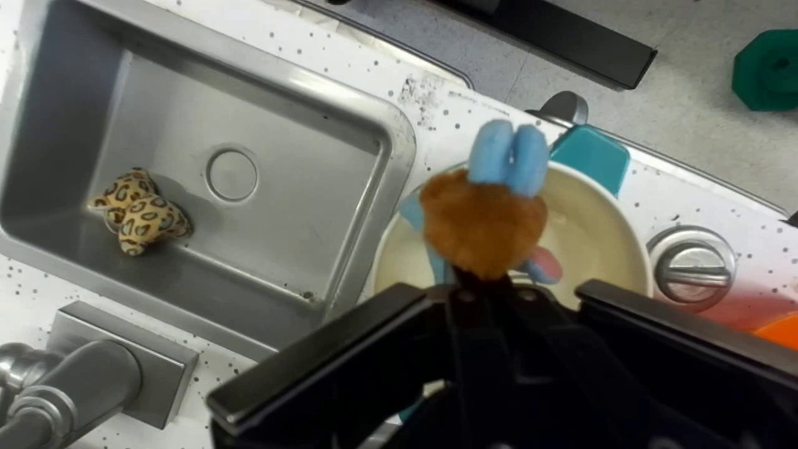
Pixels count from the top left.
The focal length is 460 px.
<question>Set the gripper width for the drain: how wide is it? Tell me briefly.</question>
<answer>It's about 4 cm across.</answer>
